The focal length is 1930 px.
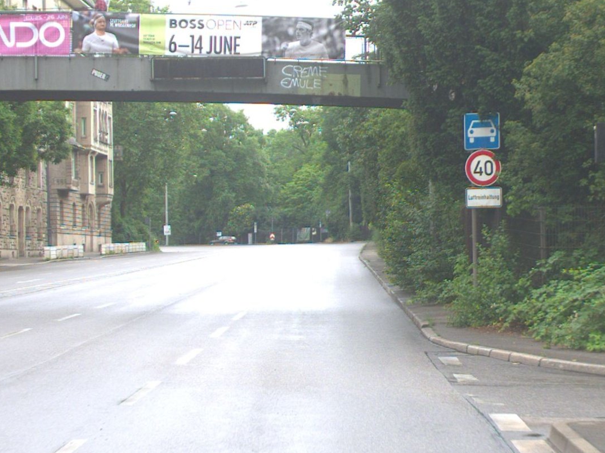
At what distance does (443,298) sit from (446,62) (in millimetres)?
6605

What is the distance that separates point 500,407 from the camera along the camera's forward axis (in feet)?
57.6

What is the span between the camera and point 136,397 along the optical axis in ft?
60.6

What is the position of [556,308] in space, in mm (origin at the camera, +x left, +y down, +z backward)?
(-3856, 1236, -29098)

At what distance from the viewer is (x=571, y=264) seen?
1149 inches

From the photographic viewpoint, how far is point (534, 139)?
97.1 feet

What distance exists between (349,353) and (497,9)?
296 inches

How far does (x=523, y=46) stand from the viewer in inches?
1209

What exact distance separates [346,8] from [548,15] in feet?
34.1

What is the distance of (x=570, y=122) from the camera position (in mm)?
30333

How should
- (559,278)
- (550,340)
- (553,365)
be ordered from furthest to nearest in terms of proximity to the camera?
(559,278) → (550,340) → (553,365)

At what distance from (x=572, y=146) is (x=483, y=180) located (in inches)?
84.7

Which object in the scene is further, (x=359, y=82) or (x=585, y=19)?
(x=359, y=82)

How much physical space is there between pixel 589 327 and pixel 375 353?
9.44 ft

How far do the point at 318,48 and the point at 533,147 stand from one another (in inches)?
507

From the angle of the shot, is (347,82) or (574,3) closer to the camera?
(574,3)

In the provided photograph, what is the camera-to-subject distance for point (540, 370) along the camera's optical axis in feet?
76.6

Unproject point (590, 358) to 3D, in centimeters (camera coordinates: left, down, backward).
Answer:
(-361, 164, -2404)

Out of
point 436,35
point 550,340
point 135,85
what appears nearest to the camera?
point 550,340

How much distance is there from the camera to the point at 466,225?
38485 millimetres

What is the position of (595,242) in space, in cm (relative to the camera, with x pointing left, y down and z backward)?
(-491, 26, -3220)

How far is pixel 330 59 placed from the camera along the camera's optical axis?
140 feet

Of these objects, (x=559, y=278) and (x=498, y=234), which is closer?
(x=559, y=278)
